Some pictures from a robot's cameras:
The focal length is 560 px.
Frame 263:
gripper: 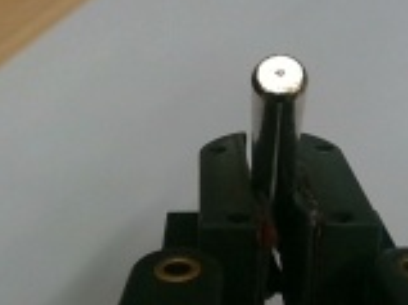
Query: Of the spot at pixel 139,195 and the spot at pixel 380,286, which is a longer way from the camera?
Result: the spot at pixel 139,195
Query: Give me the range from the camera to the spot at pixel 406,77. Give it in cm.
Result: 17.9 centimetres
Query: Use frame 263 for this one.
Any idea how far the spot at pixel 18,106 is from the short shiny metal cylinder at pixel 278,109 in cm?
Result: 12.1 centimetres
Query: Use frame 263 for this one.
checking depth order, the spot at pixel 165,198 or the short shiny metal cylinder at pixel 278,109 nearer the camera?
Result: the short shiny metal cylinder at pixel 278,109
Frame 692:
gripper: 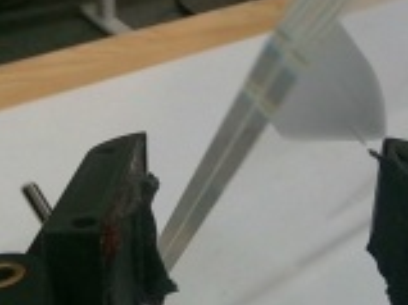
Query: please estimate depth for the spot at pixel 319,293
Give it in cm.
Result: 21.0 centimetres
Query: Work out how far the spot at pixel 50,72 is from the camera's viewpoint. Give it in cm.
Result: 37.6 centimetres
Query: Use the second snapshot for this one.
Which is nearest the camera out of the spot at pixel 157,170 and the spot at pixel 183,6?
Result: the spot at pixel 157,170
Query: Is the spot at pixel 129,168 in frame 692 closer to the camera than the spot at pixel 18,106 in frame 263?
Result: yes
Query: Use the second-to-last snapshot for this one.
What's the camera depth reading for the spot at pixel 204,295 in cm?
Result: 6.9 centimetres
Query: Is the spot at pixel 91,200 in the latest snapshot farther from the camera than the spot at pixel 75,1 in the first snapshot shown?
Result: no
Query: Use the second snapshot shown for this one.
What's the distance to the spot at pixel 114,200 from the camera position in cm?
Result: 8.3 centimetres
